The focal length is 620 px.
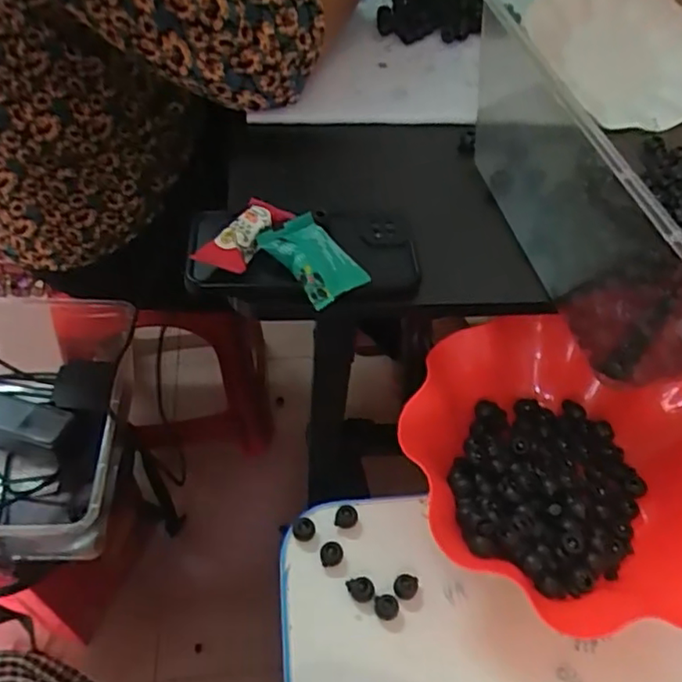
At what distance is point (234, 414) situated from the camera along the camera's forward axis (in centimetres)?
110.8

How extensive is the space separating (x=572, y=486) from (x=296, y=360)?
995mm

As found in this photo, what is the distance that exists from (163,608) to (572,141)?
3.000 feet

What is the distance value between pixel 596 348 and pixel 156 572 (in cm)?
88.7

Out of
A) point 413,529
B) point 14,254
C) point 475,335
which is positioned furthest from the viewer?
point 14,254

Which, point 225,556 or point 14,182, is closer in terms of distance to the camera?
point 14,182

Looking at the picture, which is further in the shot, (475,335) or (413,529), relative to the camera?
(475,335)

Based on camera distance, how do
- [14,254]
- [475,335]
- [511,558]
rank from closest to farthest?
[511,558] < [475,335] < [14,254]

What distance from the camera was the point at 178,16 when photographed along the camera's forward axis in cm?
52.5

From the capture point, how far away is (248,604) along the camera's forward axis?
104.0cm

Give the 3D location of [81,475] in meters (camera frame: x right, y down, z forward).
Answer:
(-0.327, 0.169, 0.788)

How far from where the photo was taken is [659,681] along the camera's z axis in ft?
1.278

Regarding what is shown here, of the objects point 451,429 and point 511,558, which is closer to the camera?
point 511,558

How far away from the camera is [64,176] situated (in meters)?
0.691

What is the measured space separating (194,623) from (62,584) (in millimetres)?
218

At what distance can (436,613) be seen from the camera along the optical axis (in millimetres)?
408

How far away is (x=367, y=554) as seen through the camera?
1.407 feet

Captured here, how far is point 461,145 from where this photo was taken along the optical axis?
56.8cm

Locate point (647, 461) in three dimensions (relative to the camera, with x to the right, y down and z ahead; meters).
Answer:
(0.226, 0.089, 0.462)

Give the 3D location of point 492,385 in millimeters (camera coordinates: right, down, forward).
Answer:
(120, 35, 494)

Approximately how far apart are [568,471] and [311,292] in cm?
23.2

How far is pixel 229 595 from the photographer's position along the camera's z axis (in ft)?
3.442

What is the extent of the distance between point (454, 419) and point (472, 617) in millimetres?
135
